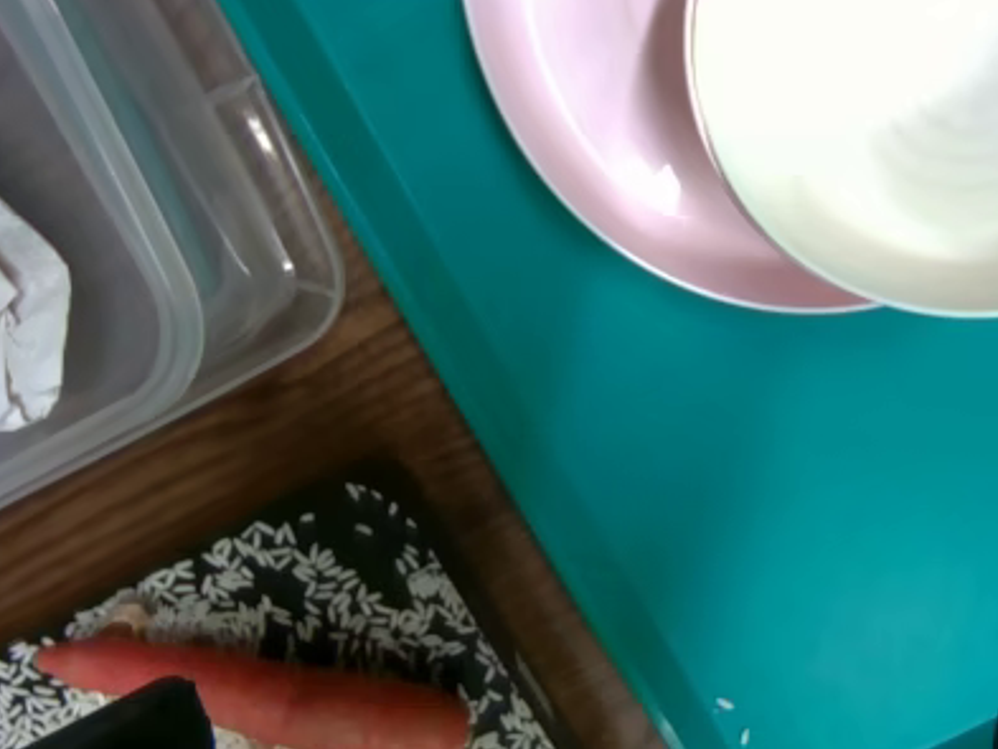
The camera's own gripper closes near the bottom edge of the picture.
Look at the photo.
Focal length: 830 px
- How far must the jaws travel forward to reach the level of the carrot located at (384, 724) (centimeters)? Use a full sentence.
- Measured along the approach axis, the fingertips are short of the carrot located at (384, 724) by 11.1 cm.
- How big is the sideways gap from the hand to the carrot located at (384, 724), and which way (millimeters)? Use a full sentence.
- Lining my fingers up with the carrot located at (384, 724) takes a sideways move of 65 mm left.
